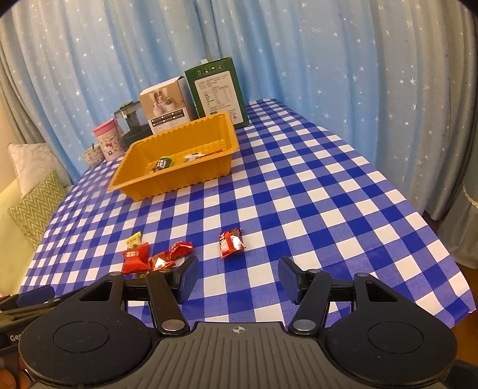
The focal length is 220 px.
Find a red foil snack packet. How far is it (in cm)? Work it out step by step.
Location: (231, 243)
Edge pixels: (220, 245), (241, 240)
Span in pixels = √((241 − 220)² + (245 − 240)²) = 22 px
Actual span ≈ 2.8 cm
Distance = focal length × actual span / span in pixels = 220 × 2.8 / 22 = 28.0 cm
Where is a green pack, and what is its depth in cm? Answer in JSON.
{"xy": [213, 81], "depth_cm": 50.9}
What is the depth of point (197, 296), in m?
0.247
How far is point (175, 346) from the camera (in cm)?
4.8
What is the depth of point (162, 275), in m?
0.088
